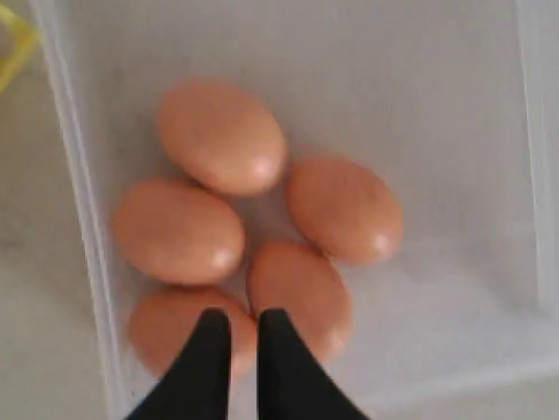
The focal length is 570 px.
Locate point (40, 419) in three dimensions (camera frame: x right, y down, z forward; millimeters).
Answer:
(-110, 96, 260)

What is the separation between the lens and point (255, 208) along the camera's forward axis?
0.278m

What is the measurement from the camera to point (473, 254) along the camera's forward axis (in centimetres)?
31.6

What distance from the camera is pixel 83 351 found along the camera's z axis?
26.3 centimetres

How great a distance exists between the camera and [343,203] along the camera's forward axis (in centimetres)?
24.0

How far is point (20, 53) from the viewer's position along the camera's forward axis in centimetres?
24.2

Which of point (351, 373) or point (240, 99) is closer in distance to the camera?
point (240, 99)

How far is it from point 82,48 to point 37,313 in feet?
0.400

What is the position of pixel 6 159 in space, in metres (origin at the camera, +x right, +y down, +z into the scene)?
(-0.122, -0.023, 0.249)

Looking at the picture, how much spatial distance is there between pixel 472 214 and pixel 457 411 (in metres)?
0.108

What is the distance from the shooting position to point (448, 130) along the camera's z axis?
306mm

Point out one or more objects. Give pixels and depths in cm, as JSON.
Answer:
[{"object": "box", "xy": [441, 50], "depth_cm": 30.0}]

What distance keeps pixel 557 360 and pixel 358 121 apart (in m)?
0.180

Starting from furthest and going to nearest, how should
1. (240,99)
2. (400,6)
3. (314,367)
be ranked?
(400,6)
(240,99)
(314,367)

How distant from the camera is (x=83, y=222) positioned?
0.260 metres

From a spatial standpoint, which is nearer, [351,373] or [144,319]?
[144,319]

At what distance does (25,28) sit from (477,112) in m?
0.228

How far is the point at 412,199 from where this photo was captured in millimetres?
305
